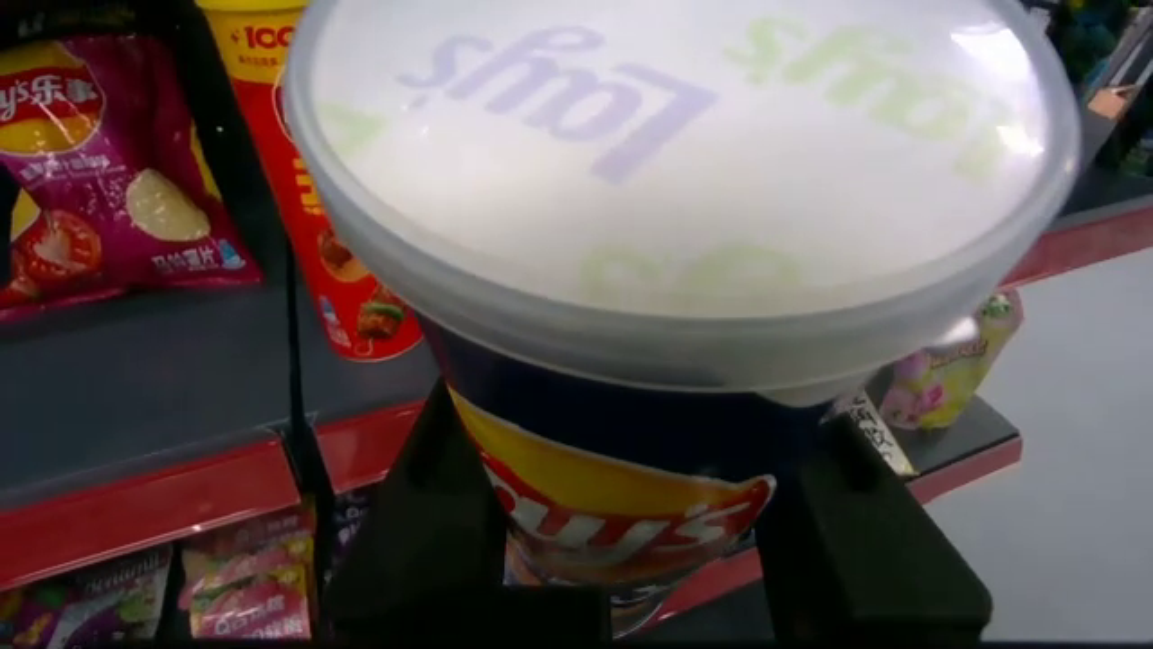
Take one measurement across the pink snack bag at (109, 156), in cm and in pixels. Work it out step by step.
Physical size ~ 16.3 cm
Edge pixels: (92, 37), (129, 287)
Size in pixels = sqrt((129 - 92)**2 + (287 - 37)**2) = 253 px
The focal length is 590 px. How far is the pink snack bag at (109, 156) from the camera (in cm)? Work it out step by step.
Distance = focal length * physical size / size in pixels = 590 * 16.3 / 253 = 38.0 cm
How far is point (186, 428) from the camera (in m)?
0.321
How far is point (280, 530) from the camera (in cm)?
69.6
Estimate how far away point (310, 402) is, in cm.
33.6
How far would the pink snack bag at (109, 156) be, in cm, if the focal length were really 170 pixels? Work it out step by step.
Distance = focal length * physical size / size in pixels = 170 * 16.3 / 253 = 11.0 cm
